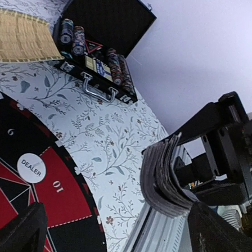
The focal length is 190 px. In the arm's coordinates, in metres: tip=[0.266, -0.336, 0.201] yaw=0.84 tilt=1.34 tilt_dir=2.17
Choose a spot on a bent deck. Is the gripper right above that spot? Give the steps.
Bent deck: at (170, 176)
Going straight down, the gripper lands at: (10, 233)
Offset right in the image ~ 0.024 m
Offset up in the image ~ 0.024 m
Image right, in the arm's axes = (cos(yaw), sin(yaw)) = (cos(0.84), sin(0.84)) = (0.667, 0.745)
Image up, in the arm's axes = (-sin(yaw), cos(yaw)) = (-0.745, 0.667)
Move = offset right * image right + offset up * image up = 0.024 * (0.667, 0.745) + 0.024 * (-0.745, 0.667) = (-0.002, 0.034) m
New position = tip + move = (0.266, -0.336) + (-0.002, 0.034) = (0.264, -0.302) m
Distance to move = sqrt((-0.002)**2 + 0.034**2) = 0.034 m
Lined up (within 0.02 m)? 0.034 >= 0.02, so no
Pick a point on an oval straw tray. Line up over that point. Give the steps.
Oval straw tray: at (9, 35)
Going straight down, the gripper lands at: (10, 233)
Offset right in the image ~ -0.154 m
Offset up in the image ~ 0.335 m
Image right, in the arm's axes = (cos(yaw), sin(yaw)) = (cos(0.84), sin(0.84)) = (0.667, 0.745)
Image up, in the arm's axes = (-sin(yaw), cos(yaw)) = (-0.745, 0.667)
Move = offset right * image right + offset up * image up = -0.154 * (0.667, 0.745) + 0.335 * (-0.745, 0.667) = (-0.352, 0.109) m
New position = tip + move = (0.266, -0.336) + (-0.352, 0.109) = (-0.086, -0.227) m
Distance to move = sqrt((-0.352)**2 + 0.109**2) = 0.368 m
Lined up before the move (within 0.02 m)? 0.368 >= 0.02, so no
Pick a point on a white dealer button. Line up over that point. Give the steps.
White dealer button: at (31, 167)
Going straight down, the gripper lands at: (10, 233)
Offset right in the image ~ 0.005 m
Offset up in the image ~ 0.102 m
Image right, in the arm's axes = (cos(yaw), sin(yaw)) = (cos(0.84), sin(0.84)) = (0.667, 0.745)
Image up, in the arm's axes = (-sin(yaw), cos(yaw)) = (-0.745, 0.667)
Move = offset right * image right + offset up * image up = 0.005 * (0.667, 0.745) + 0.102 * (-0.745, 0.667) = (-0.073, 0.072) m
New position = tip + move = (0.266, -0.336) + (-0.073, 0.072) = (0.193, -0.264) m
Distance to move = sqrt((-0.073)**2 + 0.072**2) = 0.103 m
Lined up before the move (within 0.02 m)? 0.103 >= 0.02, so no
